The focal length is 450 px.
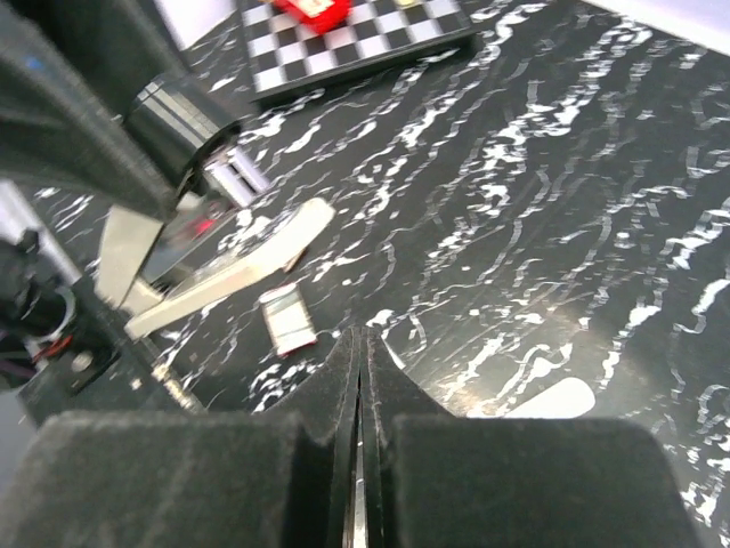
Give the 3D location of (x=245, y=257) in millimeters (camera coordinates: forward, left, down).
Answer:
(140, 38, -7)

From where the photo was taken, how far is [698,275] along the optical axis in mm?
425

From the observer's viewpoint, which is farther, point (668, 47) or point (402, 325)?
point (668, 47)

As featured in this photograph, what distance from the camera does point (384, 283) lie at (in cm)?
47.5

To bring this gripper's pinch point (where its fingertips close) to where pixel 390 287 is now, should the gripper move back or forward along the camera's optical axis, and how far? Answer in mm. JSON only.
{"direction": "forward", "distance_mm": 323}

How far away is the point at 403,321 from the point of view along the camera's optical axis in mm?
454

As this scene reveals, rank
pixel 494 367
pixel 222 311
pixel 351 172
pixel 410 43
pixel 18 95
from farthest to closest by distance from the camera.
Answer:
1. pixel 410 43
2. pixel 351 172
3. pixel 222 311
4. pixel 494 367
5. pixel 18 95

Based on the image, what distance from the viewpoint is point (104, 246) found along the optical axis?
192 millimetres

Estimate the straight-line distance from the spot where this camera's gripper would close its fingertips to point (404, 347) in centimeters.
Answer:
30.0

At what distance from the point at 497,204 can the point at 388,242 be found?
127 millimetres

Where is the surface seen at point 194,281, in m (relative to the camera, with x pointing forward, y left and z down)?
(0.179, 0.068, 0.001)

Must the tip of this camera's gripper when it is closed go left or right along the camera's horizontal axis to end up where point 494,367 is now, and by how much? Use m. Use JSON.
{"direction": "right", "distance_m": 0.123}

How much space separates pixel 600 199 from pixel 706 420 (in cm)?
23.1

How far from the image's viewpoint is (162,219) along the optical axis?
0.138 metres

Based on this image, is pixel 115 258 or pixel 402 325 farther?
pixel 402 325

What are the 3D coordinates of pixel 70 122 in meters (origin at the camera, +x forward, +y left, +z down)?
(0.122, 0.082, -0.043)

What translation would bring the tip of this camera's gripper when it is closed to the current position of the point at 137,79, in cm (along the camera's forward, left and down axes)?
(0.3, 7.7, -8.8)

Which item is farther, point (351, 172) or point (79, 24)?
point (351, 172)

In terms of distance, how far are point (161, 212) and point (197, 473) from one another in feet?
0.401

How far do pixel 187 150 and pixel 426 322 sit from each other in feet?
1.152

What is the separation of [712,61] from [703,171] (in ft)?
0.536

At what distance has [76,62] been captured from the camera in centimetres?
16.1

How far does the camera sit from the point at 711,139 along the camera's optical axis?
483 millimetres

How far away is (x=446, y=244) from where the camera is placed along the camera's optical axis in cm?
48.1

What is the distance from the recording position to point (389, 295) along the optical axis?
46.8 cm

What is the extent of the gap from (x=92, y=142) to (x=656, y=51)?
0.649 metres

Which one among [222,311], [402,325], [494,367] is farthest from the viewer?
[222,311]
